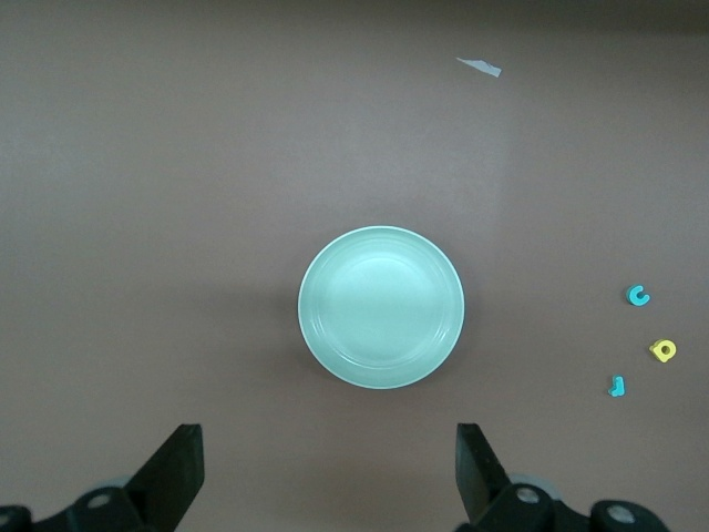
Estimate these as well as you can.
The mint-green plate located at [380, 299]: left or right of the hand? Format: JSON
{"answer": "right"}

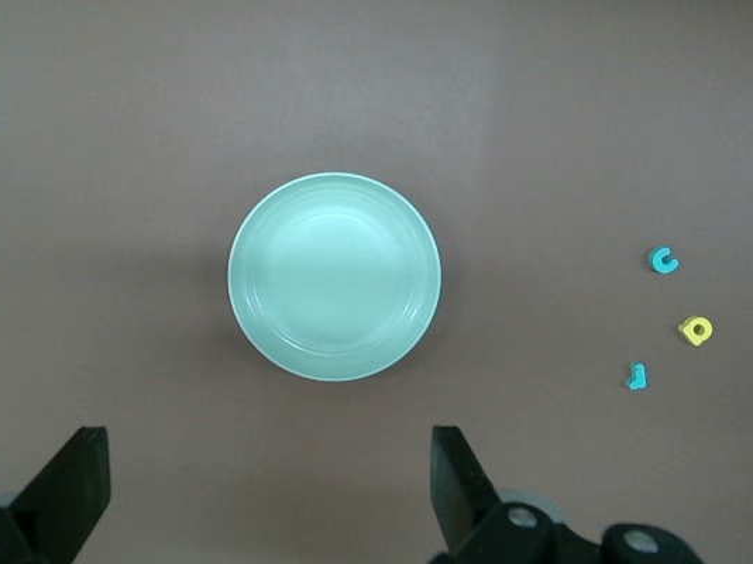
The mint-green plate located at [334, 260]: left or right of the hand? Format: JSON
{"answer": "right"}

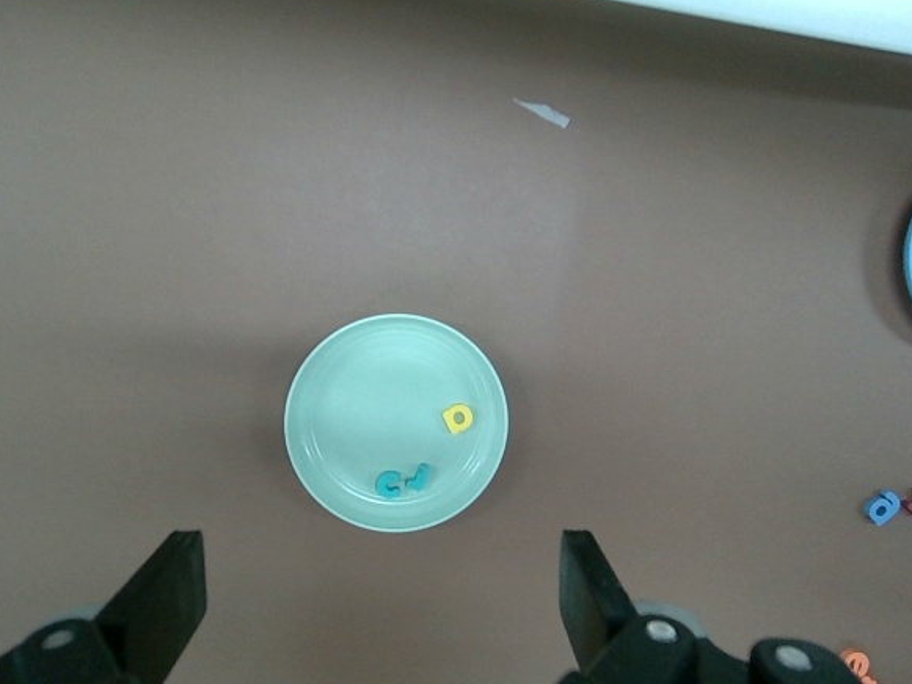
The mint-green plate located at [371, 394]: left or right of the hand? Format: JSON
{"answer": "left"}

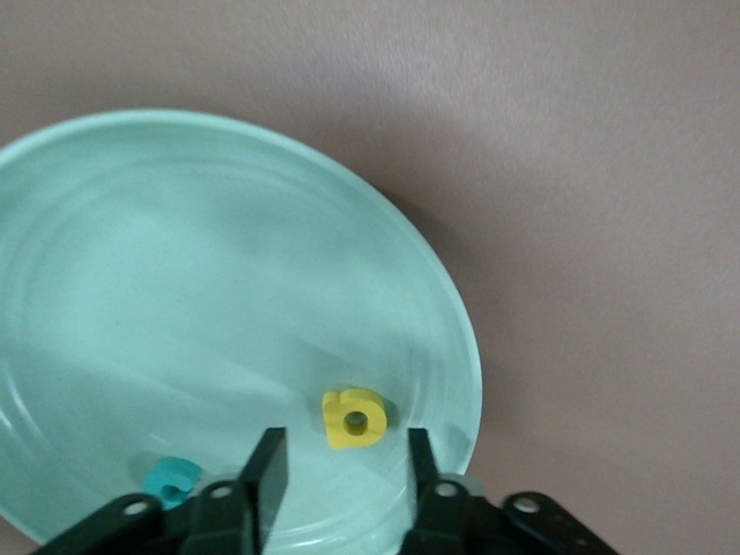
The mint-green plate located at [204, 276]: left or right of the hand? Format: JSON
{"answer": "left"}

